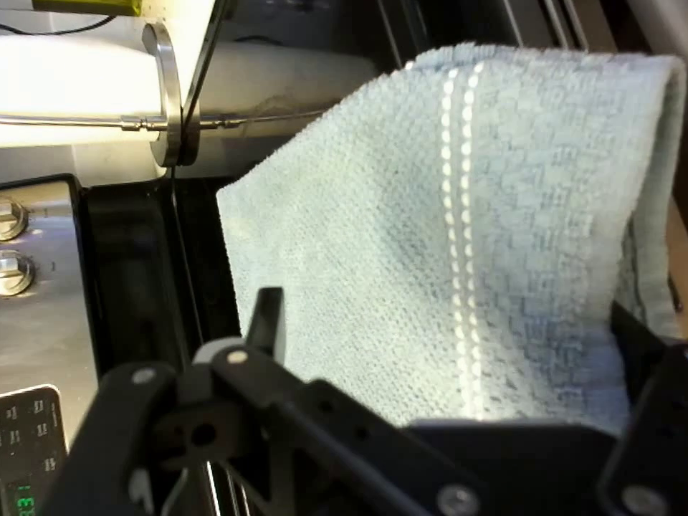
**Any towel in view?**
yes

